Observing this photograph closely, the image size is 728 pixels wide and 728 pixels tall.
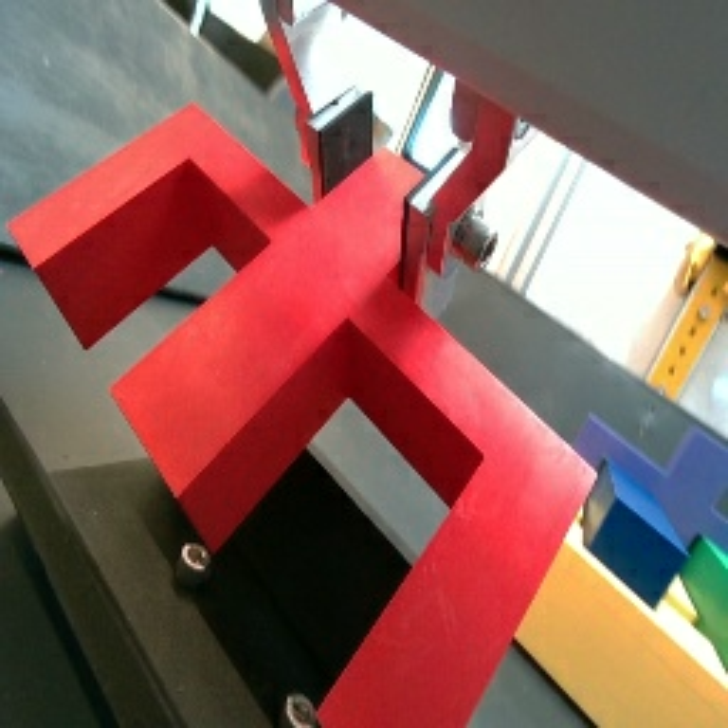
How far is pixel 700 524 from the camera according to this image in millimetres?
323

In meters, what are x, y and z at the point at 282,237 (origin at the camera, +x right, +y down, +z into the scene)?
(-0.020, -0.026, 0.123)

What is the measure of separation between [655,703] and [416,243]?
0.214 meters

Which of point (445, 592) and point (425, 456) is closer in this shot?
point (445, 592)

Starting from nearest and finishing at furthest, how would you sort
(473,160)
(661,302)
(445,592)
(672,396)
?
(445,592), (473,160), (672,396), (661,302)

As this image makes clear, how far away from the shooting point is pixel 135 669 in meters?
0.079

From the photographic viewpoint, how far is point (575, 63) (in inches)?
2.39

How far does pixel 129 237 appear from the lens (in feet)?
0.452

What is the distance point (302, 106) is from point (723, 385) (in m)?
0.589

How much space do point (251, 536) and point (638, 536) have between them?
196 millimetres

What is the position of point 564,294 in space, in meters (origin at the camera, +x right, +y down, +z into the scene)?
(0.300, -0.075, 0.635)

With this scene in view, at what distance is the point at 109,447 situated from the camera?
0.595ft

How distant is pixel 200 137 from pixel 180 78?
0.293 metres

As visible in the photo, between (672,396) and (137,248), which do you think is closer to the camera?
(137,248)

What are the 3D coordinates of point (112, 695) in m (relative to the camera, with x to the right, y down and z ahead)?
(-0.043, 0.044, 0.077)

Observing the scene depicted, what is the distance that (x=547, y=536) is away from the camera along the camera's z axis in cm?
8.8

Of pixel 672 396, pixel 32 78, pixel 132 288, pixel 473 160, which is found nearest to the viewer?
pixel 473 160

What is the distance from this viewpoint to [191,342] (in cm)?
10.7

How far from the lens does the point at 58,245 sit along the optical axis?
124 millimetres

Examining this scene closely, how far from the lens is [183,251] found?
0.514ft

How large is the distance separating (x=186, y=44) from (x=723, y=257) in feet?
2.019

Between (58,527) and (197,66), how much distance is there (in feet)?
1.324

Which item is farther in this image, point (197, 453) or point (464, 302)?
point (464, 302)
